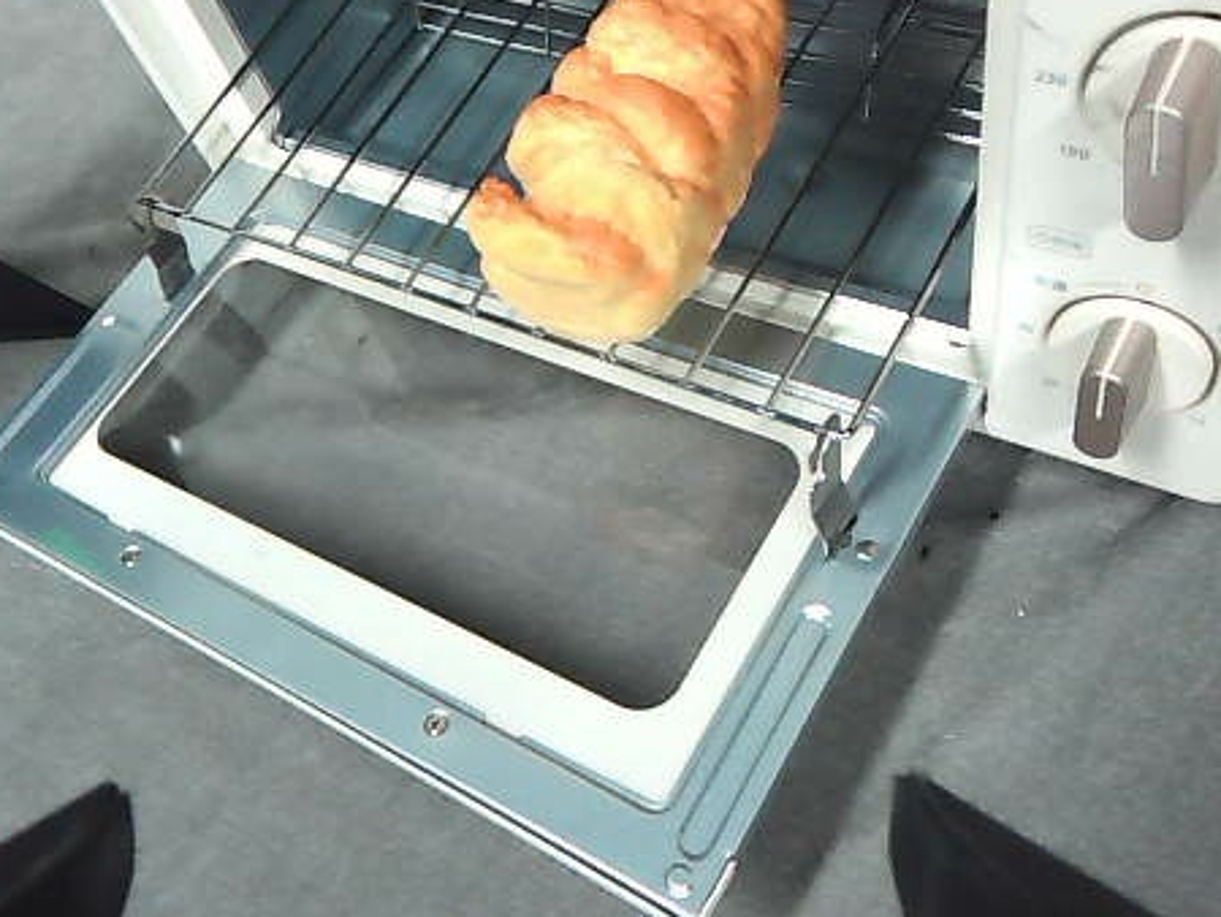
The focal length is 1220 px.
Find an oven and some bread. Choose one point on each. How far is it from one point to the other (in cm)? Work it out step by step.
Oven: at (563, 571), depth ≈ 38.7 cm
Bread: at (636, 155), depth ≈ 29.5 cm
Offset across the image ≈ 10.4 cm
Depth offset = 38.7 - 29.5 = 9.2 cm
Distance = sqrt(offset across the image^2 + depth offset^2) = sqrt(10.4^2 + 9.2^2) = 13.9 cm
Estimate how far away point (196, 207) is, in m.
0.463
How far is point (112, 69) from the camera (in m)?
0.592
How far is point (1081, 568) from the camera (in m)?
0.342
